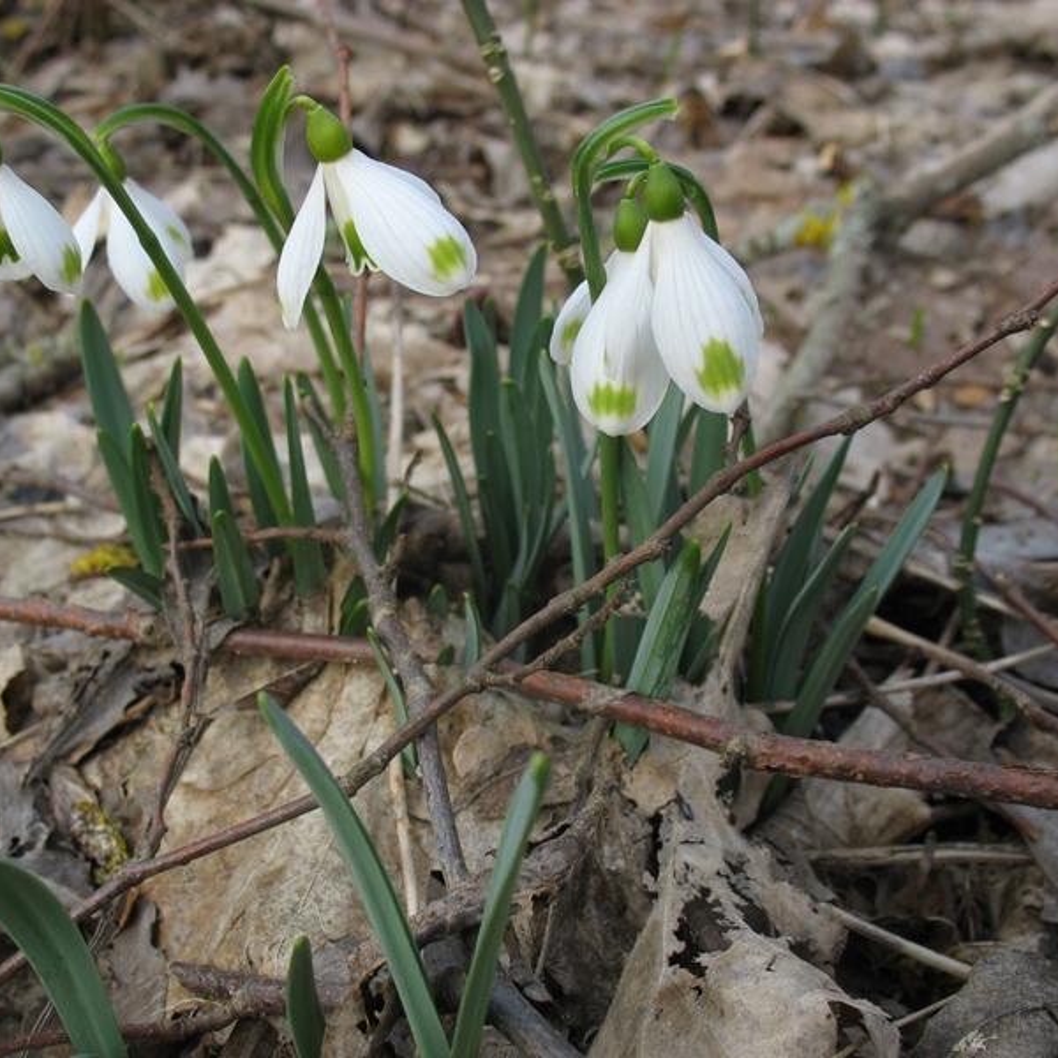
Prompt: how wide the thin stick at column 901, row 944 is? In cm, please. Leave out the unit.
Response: 0.2

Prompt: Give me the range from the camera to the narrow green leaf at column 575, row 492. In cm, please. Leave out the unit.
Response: 23.7

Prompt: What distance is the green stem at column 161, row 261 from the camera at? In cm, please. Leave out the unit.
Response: 22.5

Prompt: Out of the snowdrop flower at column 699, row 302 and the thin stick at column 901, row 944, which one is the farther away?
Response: thin stick

